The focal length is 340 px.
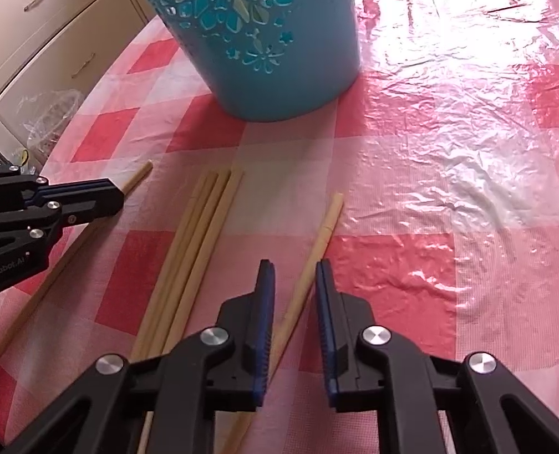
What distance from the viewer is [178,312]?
5.57 inches

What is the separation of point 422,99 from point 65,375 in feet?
0.795

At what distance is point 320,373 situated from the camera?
113 millimetres

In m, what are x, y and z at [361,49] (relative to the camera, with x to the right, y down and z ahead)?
(0.055, -0.118, 0.201)

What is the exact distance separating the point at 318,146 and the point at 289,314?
87 mm

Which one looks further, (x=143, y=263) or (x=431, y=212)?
(x=143, y=263)

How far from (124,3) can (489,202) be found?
1539 mm

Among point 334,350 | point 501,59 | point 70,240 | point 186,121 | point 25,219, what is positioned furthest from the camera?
point 186,121

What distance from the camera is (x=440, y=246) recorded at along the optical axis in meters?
0.121

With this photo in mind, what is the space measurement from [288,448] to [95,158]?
23.5 centimetres

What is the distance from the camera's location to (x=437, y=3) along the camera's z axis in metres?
0.206

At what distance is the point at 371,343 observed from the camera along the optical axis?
0.077m

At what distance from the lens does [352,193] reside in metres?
0.148

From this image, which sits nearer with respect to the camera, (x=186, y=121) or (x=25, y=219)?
(x=25, y=219)

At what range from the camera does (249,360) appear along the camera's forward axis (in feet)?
0.254

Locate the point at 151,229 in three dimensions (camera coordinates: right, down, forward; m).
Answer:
(-0.069, 0.002, 0.175)

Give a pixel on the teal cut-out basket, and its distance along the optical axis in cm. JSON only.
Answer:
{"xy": [241, 11], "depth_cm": 12.7}

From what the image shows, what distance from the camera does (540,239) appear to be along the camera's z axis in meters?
0.105
